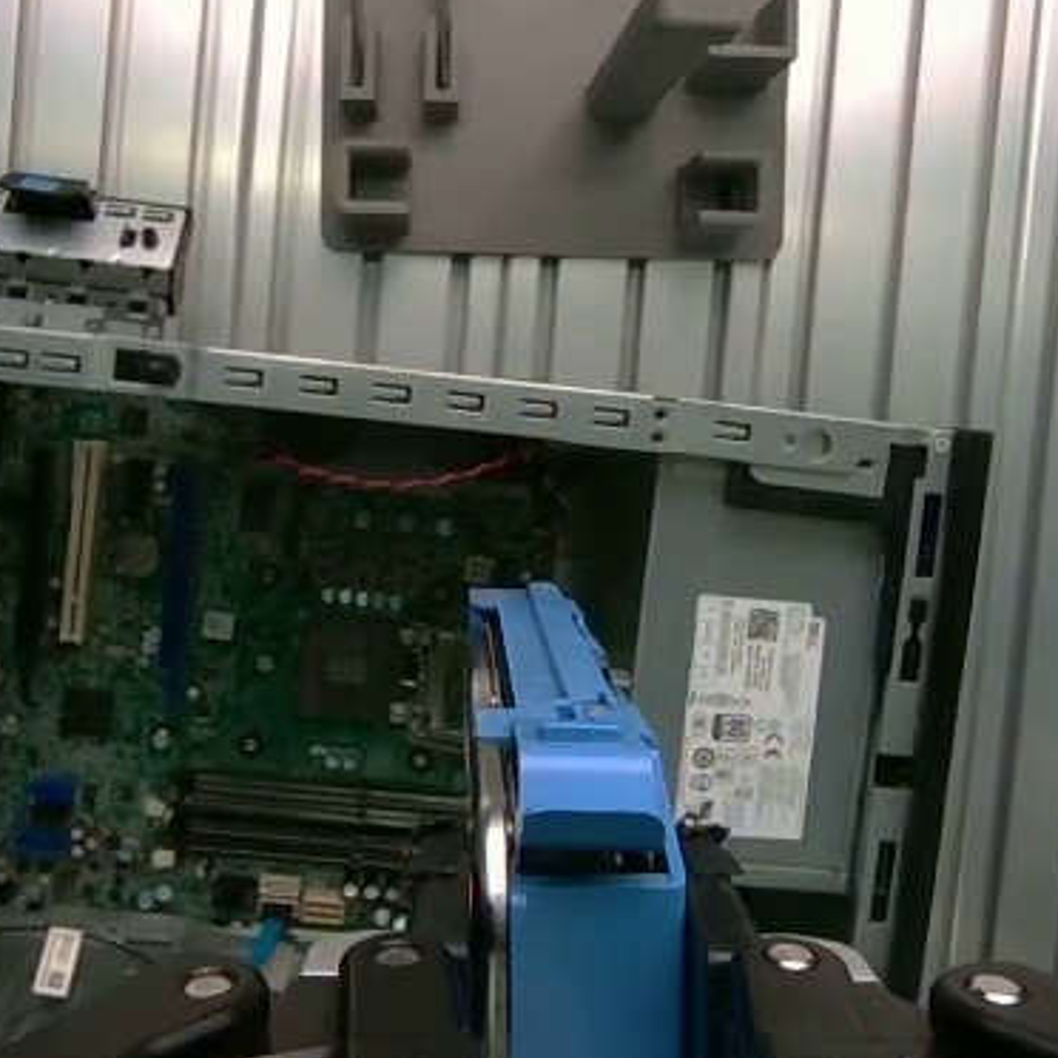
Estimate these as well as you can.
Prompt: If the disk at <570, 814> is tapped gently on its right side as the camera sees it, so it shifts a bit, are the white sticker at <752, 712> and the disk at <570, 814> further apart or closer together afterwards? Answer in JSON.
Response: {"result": "further apart"}

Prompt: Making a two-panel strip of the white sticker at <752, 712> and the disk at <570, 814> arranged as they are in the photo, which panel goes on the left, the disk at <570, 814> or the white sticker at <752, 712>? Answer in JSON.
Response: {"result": "the disk"}

